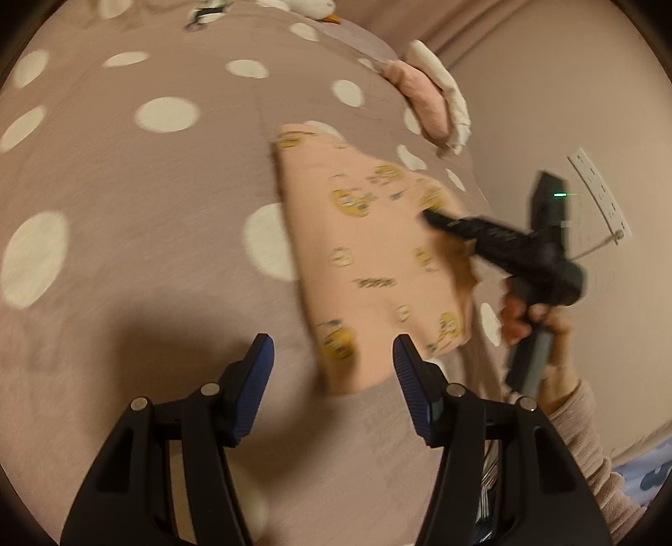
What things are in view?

A polka-dot bedspread, a folded peach cloth with yellow cartoon prints, a hand holding a black device, a white power strip on the wall, and black gripper jaws.

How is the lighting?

Dim and warm, with soft shadows

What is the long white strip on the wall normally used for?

Plugging in electrical devices

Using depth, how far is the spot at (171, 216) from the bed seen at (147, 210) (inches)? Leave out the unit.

0.8

